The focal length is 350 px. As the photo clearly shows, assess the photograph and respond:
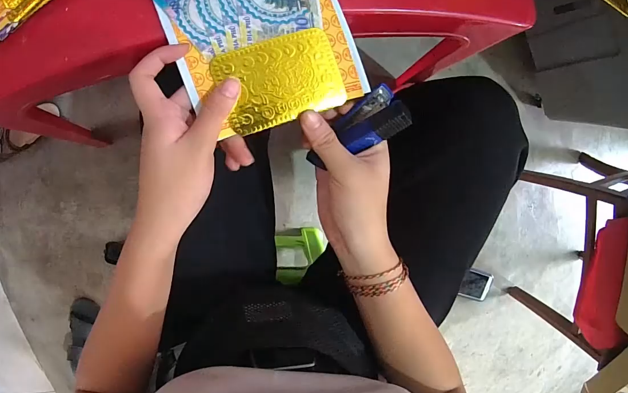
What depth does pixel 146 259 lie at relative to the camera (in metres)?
0.231

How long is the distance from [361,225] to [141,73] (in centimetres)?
20.2

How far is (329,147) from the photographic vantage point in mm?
274

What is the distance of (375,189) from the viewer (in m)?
0.280

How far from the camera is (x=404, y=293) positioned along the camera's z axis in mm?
298

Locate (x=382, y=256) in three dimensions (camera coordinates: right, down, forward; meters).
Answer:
(0.058, 0.049, 0.291)

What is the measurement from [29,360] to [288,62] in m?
1.068

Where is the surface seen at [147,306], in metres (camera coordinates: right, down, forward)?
(-0.130, 0.086, 0.246)

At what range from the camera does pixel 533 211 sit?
3.047 feet

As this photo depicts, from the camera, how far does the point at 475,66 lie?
0.821 meters

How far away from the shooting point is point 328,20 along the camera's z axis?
0.255 meters

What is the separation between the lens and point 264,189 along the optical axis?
0.379m

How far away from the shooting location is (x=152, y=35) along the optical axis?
23.4 cm

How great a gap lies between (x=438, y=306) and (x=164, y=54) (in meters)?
0.369

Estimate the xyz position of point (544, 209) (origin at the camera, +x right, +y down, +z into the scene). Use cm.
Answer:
(73.3, 1.2, 94.0)

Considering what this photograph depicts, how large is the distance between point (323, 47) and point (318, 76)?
0.025m
